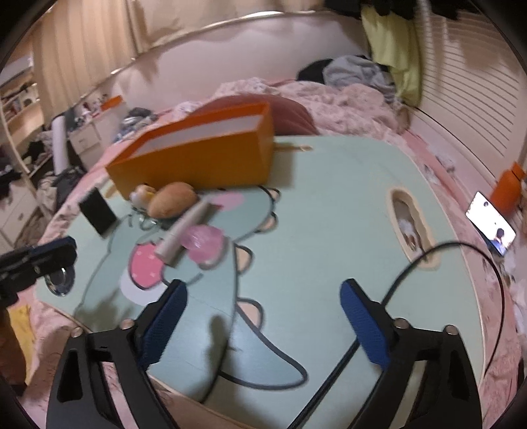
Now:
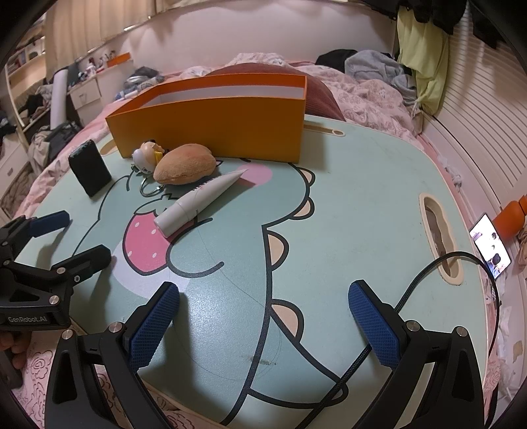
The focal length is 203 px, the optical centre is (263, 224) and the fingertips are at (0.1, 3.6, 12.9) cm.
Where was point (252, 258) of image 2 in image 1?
[223, 268]
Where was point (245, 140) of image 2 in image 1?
[217, 173]
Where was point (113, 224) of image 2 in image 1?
[120, 254]
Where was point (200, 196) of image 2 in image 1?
[183, 224]
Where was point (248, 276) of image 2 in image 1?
[220, 282]
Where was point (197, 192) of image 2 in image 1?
[181, 222]
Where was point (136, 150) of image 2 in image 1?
[133, 193]
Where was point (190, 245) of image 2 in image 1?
[178, 263]
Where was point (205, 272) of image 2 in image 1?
[188, 282]
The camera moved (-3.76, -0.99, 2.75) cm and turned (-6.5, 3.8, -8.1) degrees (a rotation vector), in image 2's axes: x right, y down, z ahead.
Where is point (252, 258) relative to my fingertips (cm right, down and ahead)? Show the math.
Same point in image 1: (223, 268)
Lens distortion: small
With the camera's turn undone = (223, 268) rotated by (6.5, -3.8, 8.1) degrees = (205, 238)
Shift in x = 205 − 252 = -47 px
Pixels from centre = 205 − 263 = -58 px
Depth = (focal length × move right − pixels from centre × move ahead) ÷ shift = (203 × (-3.76) − (-58) × 2.75) ÷ (-47) = (-763.28 − (-159.5)) ÷ (-47) = -603.78 ÷ (-47) = 12.8 cm
Right of the camera = (x − centre x) × depth ÷ focal length = (252 − 263) × 12.8 ÷ 203 = -0.7 cm
Down from the camera = (y − centre y) × depth ÷ focal length = (258 − 224) × 12.8 ÷ 203 = 2.1 cm
From the fingertips = (right, down, depth) − fingertips = (-0.7, 2.1, 12.8) − (0.1, 3.6, 12.9) = (-0.8, -1.5, -0.1) cm
Between the fingers? maybe
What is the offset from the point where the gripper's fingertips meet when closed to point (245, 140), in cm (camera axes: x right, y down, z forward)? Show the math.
Same point in image 1: (217, 173)
Lens distortion: small
With the camera's turn undone = (217, 173) rotated by (6.5, -3.8, 8.1) degrees = (210, 139)
Shift in x = 210 − 245 = -35 px
Pixels from centre = 210 − 263 = -53 px
Depth = (focal length × move right − pixels from centre × move ahead) ÷ shift = (203 × (-3.76) − (-53) × 2.75) ÷ (-35) = (-763.28 − (-145.75)) ÷ (-35) = -617.53 ÷ (-35) = 17.6 cm
Right of the camera ≈ -1.6 cm
Down from the camera ≈ -7.8 cm
From the fingertips = (right, down, depth) − fingertips = (-1.6, -7.8, 17.6) − (0.1, 3.6, 12.9) = (-1.7, -11.4, 4.7) cm
Between the fingers? no
